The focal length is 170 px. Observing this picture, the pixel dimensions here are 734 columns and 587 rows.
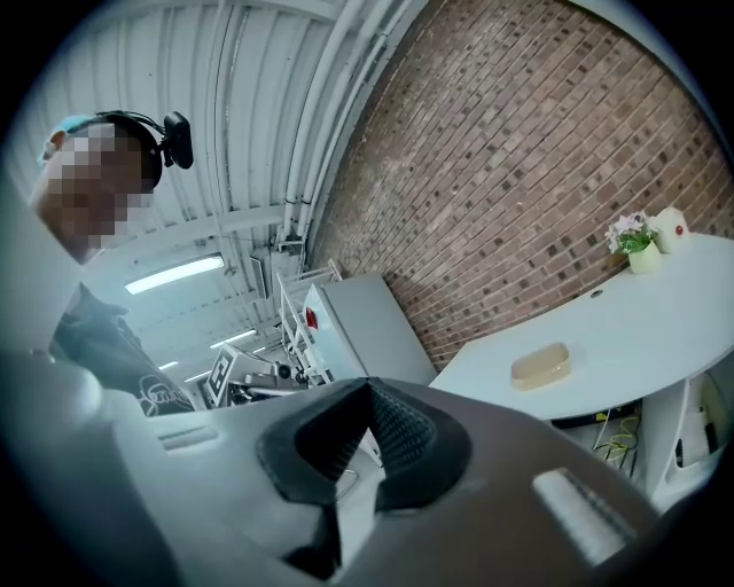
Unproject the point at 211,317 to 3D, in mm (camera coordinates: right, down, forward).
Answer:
(-3225, 490, 2883)

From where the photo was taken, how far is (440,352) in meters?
1.178

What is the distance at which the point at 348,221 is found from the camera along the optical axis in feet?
5.191

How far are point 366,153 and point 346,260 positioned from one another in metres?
1.025

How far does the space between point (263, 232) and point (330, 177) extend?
4.083 ft

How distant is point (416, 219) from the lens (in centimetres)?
102.8

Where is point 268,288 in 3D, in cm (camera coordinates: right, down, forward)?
(-176.4, -9.5, 289.4)

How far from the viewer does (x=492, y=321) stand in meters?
0.831

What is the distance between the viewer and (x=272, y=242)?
89.72 inches

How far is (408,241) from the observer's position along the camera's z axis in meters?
1.128

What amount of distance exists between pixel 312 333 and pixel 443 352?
1.016 m

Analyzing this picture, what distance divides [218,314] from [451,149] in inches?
172.90

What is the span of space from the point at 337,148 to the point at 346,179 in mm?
307

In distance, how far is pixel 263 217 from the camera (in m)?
1.700

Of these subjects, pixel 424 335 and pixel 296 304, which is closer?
pixel 424 335

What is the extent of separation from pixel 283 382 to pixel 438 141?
121.2 centimetres

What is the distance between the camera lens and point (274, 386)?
0.613 ft

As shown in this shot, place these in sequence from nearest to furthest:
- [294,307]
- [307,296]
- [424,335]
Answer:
[307,296], [424,335], [294,307]

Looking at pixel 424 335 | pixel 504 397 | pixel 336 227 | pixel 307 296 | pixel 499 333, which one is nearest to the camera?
pixel 504 397

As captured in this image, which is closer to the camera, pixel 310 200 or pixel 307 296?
pixel 307 296

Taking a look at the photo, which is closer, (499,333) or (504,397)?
(504,397)

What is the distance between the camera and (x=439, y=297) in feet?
3.513

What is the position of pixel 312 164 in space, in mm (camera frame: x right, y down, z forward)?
(-458, -1105, 1241)
